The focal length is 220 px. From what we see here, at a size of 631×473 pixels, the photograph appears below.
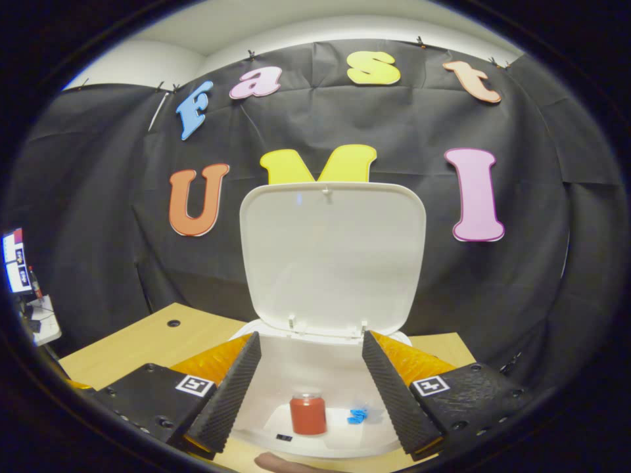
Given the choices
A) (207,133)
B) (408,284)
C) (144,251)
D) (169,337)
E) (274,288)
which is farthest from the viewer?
(144,251)

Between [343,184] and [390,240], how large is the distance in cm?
7.6

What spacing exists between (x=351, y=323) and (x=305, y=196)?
0.571ft

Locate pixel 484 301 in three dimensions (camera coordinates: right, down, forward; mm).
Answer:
(533, 225, 469)

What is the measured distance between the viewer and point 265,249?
0.730ft

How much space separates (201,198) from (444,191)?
0.810 m

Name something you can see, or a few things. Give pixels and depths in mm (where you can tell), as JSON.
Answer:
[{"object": "bin", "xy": [313, 359], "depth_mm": 230}, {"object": "red can", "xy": [307, 413]}, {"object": "small blue scrap", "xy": [357, 415]}, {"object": "lid", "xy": [332, 252], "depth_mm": 212}, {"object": "desk", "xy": [154, 345], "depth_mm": 438}]

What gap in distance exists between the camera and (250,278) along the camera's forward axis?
0.236m

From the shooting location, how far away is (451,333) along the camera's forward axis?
1.774 feet

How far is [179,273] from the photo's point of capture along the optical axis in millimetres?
750

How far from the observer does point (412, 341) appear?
54.9 centimetres

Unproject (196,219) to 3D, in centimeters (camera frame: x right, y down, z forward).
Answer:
(-44.9, -7.8, 70.7)

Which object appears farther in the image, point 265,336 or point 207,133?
point 207,133

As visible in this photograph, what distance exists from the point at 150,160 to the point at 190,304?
0.833m

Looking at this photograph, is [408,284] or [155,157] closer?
[408,284]

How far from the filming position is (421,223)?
182 mm

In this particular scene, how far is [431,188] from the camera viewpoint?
501 mm

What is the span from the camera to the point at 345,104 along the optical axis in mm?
553
